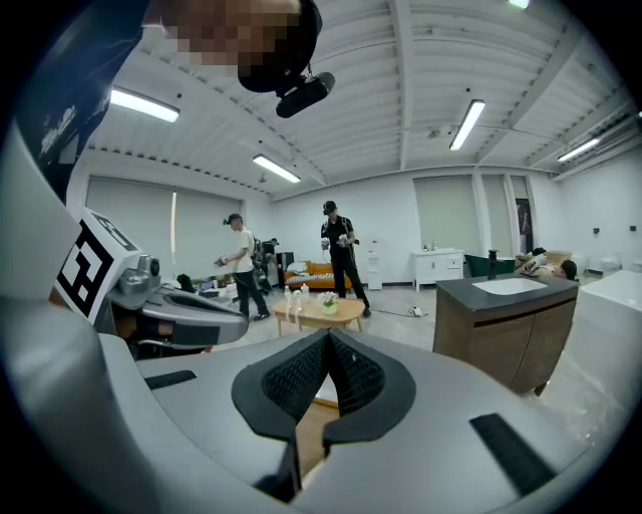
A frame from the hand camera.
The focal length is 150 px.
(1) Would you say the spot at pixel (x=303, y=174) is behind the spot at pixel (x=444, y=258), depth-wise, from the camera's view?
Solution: Yes.
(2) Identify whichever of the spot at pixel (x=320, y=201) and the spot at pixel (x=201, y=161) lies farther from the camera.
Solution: The spot at pixel (x=320, y=201) is further.
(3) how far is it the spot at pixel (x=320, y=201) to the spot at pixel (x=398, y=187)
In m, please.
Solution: About 1.94 meters apart.
